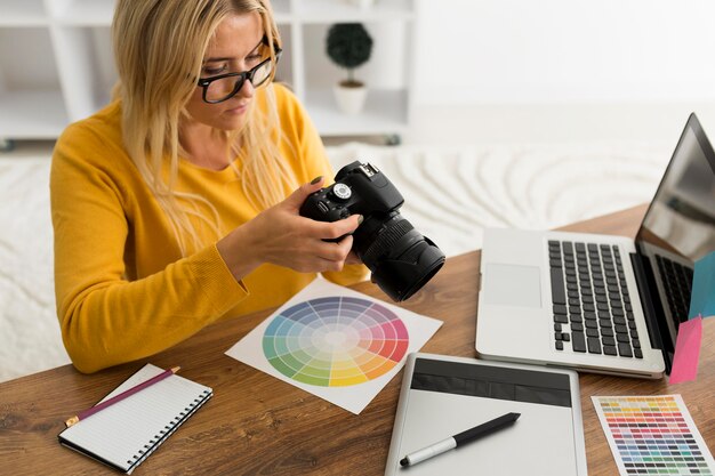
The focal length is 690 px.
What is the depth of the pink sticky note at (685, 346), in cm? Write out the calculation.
Edges: (695, 316), (682, 383)
True size parallel to the image plane ≈ 8.5 cm
Size in the image = sqrt((695 - 682)^2 + (383 - 316)^2) = 68 px
Distance = focal length * true size / size in the image = 690 * 8.5 / 68 = 86.2 cm
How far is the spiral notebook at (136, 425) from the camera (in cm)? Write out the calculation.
Edges: (59, 441), (212, 392)
True size parallel to the image plane ≈ 20.1 cm
Size in the image = sqrt((212 - 59)^2 + (441 - 392)^2) = 161 px
Distance = focal length * true size / size in the image = 690 * 20.1 / 161 = 86.1 cm
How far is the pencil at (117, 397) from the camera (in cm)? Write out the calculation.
Edges: (64, 425), (180, 367)
True size parallel to the image plane ≈ 16.8 cm
Size in the image = sqrt((180 - 64)^2 + (425 - 367)^2) = 130 px
Distance = focal length * true size / size in the image = 690 * 16.8 / 130 = 89.2 cm
